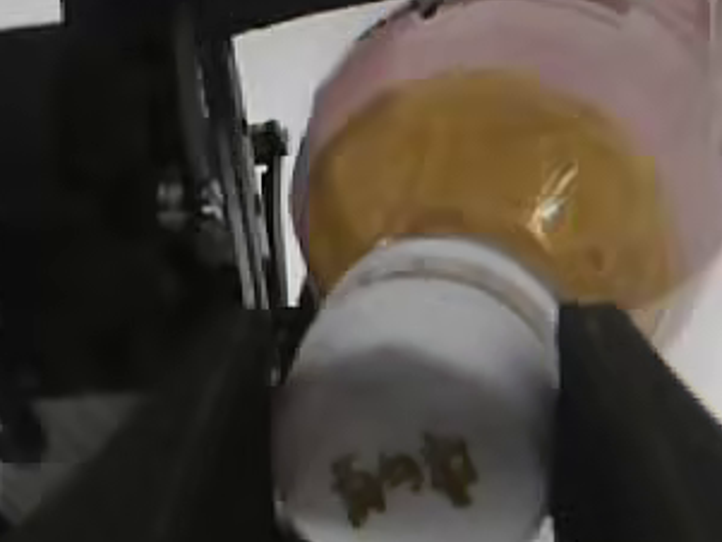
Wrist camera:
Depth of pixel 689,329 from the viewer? Roughly 0.332 meters.
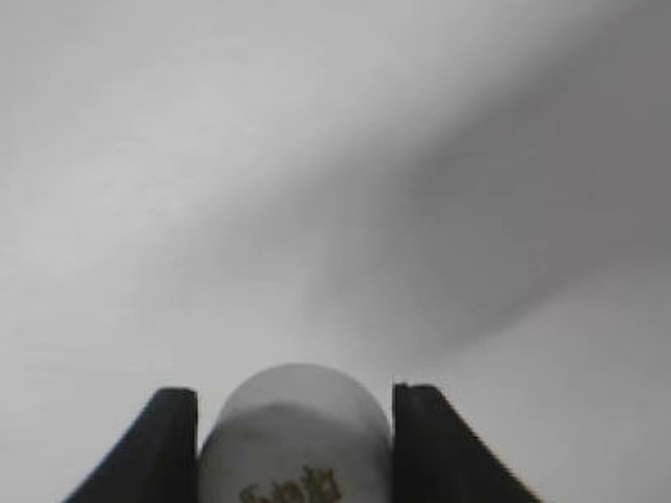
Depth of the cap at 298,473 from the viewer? Roughly 0.113 meters.
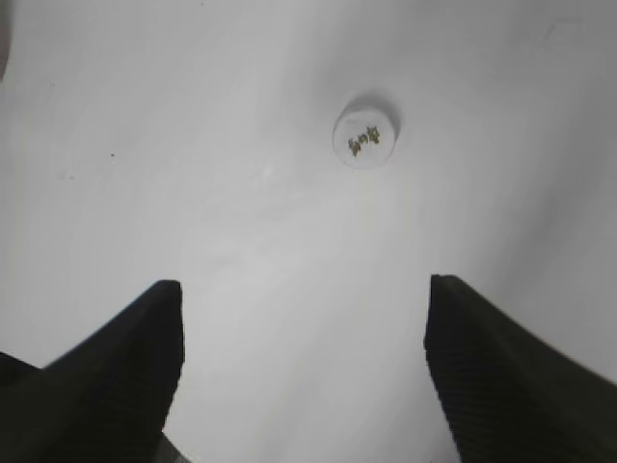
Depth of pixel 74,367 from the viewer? Roughly 0.079 meters.
